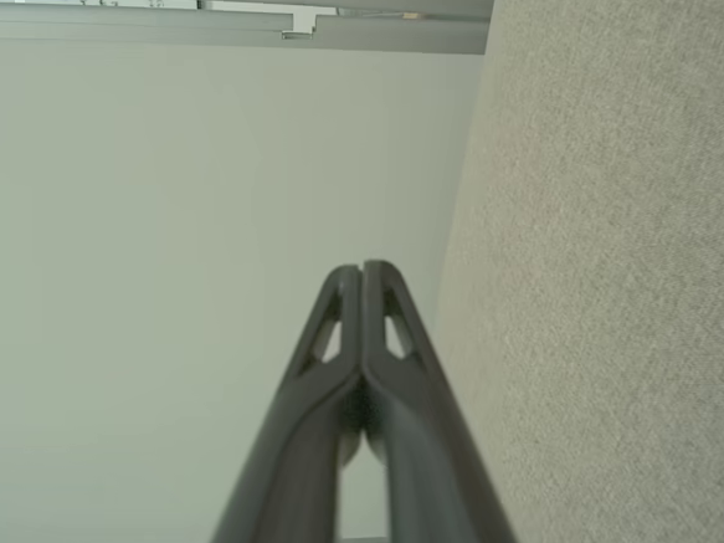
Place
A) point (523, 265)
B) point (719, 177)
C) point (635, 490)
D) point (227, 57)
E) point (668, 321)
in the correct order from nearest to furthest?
1. point (719, 177)
2. point (668, 321)
3. point (635, 490)
4. point (523, 265)
5. point (227, 57)

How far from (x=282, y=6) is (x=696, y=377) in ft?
1.932

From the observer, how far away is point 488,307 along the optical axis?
37.3 centimetres

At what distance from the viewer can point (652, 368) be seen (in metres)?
0.214

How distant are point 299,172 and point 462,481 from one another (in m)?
0.715

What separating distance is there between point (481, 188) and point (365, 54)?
37.1 centimetres

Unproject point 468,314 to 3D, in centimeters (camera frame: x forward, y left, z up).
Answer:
(41.7, -7.2, -2.9)

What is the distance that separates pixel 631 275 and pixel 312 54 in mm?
546

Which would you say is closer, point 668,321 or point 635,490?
point 668,321

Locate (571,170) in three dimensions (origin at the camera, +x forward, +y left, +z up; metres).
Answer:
(0.264, -0.090, 0.044)

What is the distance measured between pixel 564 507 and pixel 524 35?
23.1 centimetres

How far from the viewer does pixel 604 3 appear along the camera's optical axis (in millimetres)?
237

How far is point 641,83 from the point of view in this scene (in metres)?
0.214

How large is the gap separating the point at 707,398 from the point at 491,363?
183 millimetres

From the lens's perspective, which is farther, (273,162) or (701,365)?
(273,162)

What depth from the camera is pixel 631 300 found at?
0.734 ft

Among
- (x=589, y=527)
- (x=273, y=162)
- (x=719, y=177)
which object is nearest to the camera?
(x=719, y=177)

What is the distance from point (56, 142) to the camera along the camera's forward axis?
2.251ft

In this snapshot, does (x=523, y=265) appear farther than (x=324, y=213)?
No

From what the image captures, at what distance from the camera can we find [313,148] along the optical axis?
0.744 m

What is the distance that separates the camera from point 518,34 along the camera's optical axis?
0.324 metres

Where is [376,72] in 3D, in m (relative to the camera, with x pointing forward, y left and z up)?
(0.709, -0.018, 0.234)

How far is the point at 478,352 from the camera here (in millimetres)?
394
